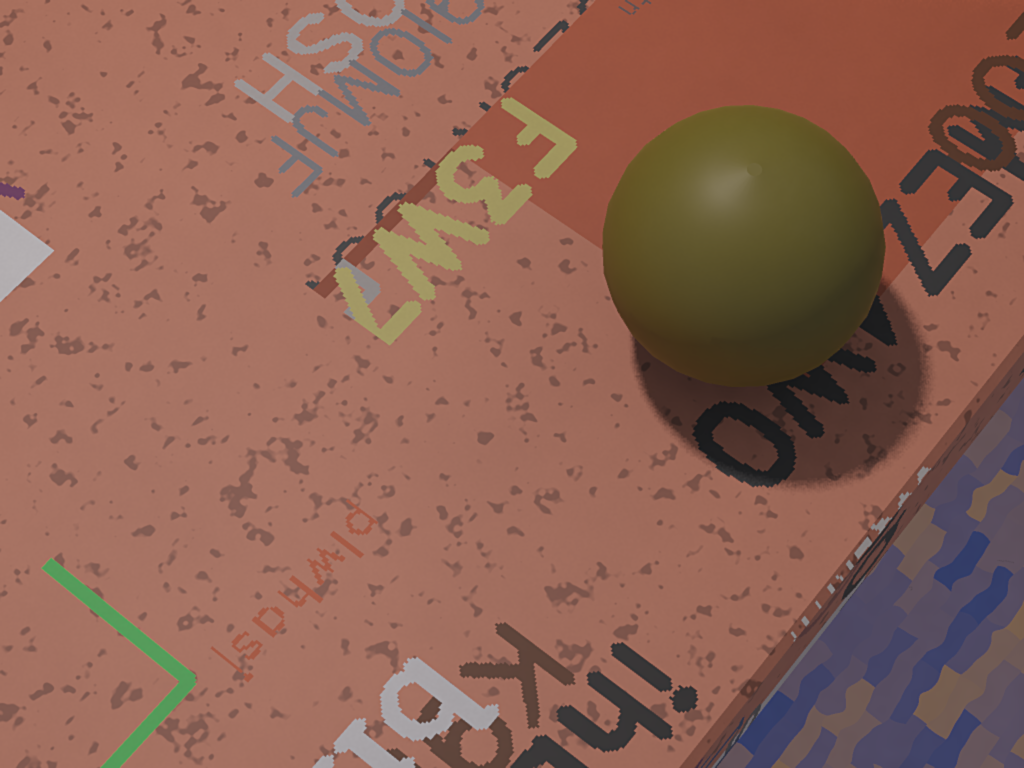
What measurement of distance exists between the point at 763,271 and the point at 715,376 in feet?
0.093

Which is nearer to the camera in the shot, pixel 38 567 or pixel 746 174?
pixel 746 174

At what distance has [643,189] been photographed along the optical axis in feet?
1.341

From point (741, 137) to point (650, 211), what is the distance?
0.074 feet

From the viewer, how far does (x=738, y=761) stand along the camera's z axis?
1127mm

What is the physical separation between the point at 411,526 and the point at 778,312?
0.288 ft

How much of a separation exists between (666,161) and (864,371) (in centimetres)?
7.0

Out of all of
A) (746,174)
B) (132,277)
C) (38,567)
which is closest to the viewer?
(746,174)

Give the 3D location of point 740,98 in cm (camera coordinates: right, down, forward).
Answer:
(5.2, -6.5, 47.6)

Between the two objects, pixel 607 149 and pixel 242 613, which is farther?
pixel 607 149

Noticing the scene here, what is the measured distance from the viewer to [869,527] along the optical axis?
427 millimetres

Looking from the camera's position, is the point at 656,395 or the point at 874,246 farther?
the point at 656,395

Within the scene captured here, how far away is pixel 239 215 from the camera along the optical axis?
1.522 feet

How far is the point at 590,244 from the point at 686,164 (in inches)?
2.30

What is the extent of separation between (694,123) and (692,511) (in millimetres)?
79

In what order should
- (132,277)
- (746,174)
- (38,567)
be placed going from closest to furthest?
(746,174) → (38,567) → (132,277)

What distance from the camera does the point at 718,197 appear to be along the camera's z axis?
39.8 centimetres

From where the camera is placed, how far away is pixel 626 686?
41.2cm

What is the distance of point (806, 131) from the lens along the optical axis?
0.410 metres

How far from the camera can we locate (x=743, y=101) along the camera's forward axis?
0.475 metres

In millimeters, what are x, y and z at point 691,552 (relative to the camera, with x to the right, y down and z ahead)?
(36, 34, 425)

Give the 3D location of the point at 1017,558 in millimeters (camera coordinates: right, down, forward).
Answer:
(283, 98, 1178)

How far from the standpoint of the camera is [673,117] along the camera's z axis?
0.474 m
